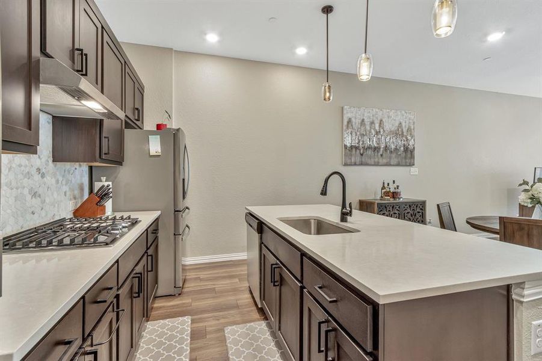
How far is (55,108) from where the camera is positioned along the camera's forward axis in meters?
1.74

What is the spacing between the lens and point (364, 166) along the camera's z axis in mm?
4449

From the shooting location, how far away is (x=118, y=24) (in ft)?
9.83

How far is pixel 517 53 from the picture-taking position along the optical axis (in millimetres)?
3660

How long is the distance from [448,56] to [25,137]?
4608mm

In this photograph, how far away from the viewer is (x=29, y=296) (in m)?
0.86

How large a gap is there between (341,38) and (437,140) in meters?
2.86

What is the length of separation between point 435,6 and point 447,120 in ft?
14.4

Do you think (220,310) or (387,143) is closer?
(220,310)

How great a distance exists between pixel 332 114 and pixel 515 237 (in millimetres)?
2758

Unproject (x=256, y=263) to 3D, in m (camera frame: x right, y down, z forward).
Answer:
(-0.13, 0.73, 2.38)

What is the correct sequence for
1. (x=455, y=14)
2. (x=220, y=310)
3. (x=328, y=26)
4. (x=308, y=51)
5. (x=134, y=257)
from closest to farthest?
(x=455, y=14) < (x=134, y=257) < (x=220, y=310) < (x=328, y=26) < (x=308, y=51)

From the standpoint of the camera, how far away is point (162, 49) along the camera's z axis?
3.51 meters

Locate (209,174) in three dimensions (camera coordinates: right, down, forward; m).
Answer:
(-0.86, -0.08, 3.74)

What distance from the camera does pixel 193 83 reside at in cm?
368

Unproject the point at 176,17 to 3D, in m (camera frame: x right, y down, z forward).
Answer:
(-1.00, -1.72, 2.86)

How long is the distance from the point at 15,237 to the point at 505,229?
3543mm

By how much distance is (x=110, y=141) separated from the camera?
91.7 inches

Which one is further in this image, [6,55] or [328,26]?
[328,26]

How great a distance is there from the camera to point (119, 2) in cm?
260

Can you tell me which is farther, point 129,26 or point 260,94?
point 260,94

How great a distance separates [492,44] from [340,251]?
389cm

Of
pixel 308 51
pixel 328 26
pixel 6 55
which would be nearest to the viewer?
pixel 6 55
